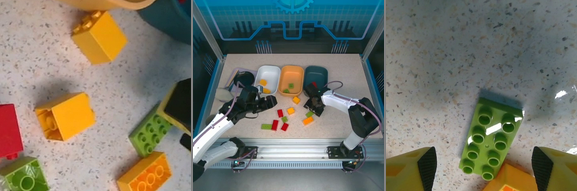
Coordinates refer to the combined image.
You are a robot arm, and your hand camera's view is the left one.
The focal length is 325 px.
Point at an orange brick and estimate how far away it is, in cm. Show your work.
Pixel: (144, 179)
Edge pixels: (133, 165), (155, 190)
Span in pixels = sqrt((155 - 133)**2 + (190 - 165)**2) = 33 px
True span ~ 3.8 cm
Depth = focal length * true span / span in pixels = 325 * 3.8 / 33 = 37.4 cm
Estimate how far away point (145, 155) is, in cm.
37.1
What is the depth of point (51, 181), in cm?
30.5
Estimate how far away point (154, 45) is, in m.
0.40
